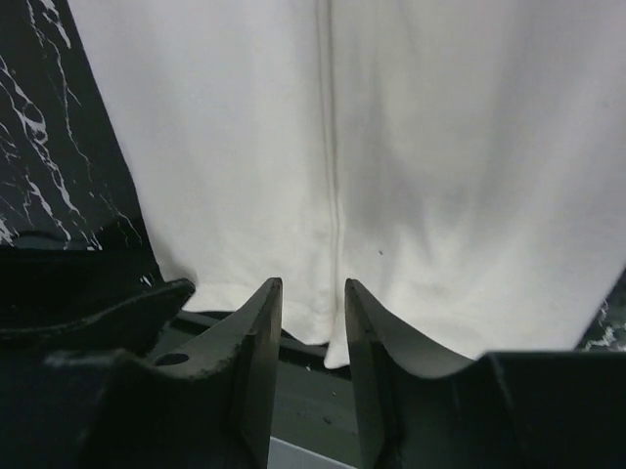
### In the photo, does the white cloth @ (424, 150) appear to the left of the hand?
No.

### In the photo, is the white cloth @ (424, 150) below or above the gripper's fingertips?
Above.

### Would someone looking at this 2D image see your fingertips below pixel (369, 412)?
No.

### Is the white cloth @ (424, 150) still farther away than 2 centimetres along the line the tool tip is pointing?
Yes.

